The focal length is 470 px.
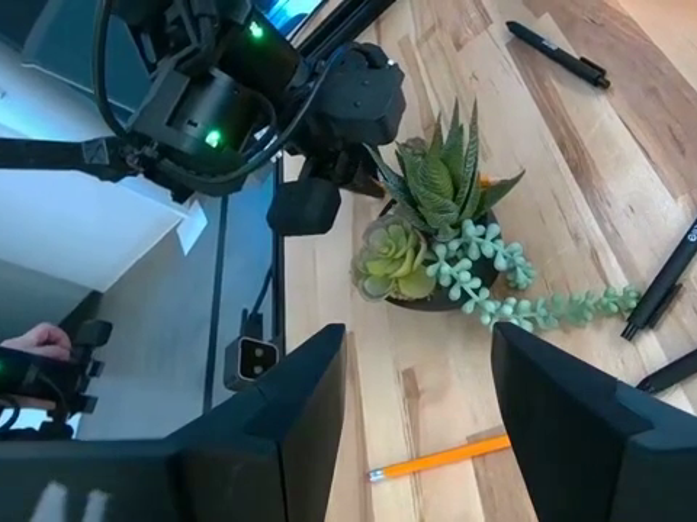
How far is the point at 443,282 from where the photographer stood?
0.293 metres

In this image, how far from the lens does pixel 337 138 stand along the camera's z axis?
0.331m

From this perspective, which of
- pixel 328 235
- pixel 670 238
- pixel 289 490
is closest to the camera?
pixel 289 490

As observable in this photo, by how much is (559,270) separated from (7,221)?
3.556m

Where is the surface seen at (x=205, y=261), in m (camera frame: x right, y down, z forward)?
(-0.810, 0.004, 2.751)

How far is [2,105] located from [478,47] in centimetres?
304.6

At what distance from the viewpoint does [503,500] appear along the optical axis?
27.7cm

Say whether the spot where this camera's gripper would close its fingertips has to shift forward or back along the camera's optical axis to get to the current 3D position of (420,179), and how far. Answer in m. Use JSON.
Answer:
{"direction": "forward", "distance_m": 0.179}

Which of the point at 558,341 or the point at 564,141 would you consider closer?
the point at 558,341

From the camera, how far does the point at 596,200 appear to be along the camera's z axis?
305mm

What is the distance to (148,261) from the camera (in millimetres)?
3422

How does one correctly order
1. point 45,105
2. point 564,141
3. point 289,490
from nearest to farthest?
point 289,490 → point 564,141 → point 45,105

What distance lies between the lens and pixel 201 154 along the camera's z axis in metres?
0.274

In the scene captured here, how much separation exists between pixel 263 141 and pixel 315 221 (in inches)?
2.71

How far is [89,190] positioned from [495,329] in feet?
10.895

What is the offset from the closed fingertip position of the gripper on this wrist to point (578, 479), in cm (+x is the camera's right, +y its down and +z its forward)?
(1.6, 1.4, -4.0)

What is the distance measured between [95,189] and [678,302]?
3258 mm

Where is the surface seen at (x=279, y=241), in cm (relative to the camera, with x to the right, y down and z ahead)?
(-8.2, -2.4, 57.6)

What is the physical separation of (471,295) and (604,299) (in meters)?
0.078

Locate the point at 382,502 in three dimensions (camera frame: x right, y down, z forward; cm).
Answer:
(2.5, 17.5, 33.8)

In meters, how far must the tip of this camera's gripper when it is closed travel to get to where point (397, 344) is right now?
0.279

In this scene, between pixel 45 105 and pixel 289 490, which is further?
pixel 45 105

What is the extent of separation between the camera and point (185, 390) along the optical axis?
2.390 meters

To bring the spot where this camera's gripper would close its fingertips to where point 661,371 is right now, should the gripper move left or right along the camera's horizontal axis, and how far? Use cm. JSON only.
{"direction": "right", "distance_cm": 14.8}

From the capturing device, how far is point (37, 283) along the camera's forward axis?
11.577 feet

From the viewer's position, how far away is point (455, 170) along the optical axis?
0.284m
